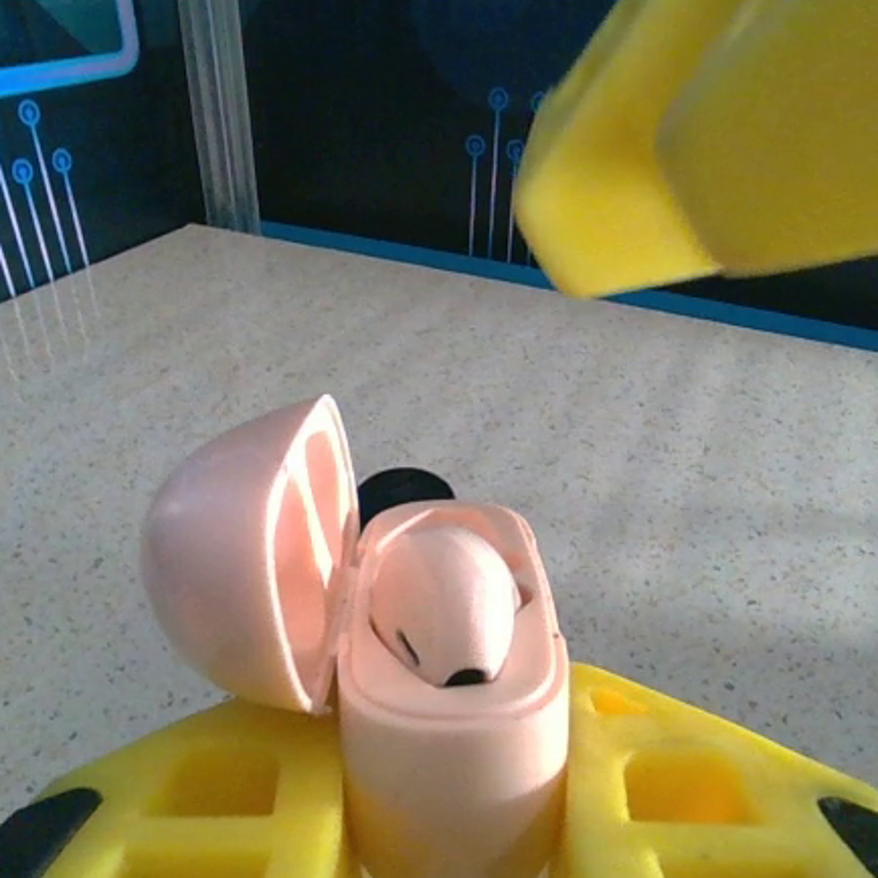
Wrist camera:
1. Distance between the pale whitish earbud at (x=450, y=605) and the pink charging case at (x=456, y=745) please
Around 1.1 centimeters
2. What width must the gripper clear to close on the pale whitish earbud?
Around 1.4 centimeters
